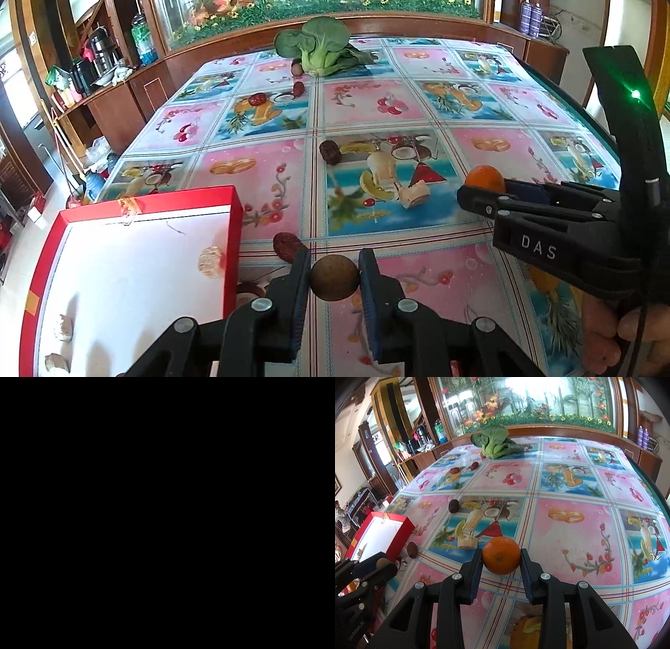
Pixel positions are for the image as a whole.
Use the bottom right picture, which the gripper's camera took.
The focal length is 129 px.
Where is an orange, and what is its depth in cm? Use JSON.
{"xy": [501, 555], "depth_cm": 10.3}
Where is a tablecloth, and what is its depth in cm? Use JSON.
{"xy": [576, 536], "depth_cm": 14.0}
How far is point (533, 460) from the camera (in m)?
0.305
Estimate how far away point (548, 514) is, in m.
0.173
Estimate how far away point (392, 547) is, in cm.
16.0
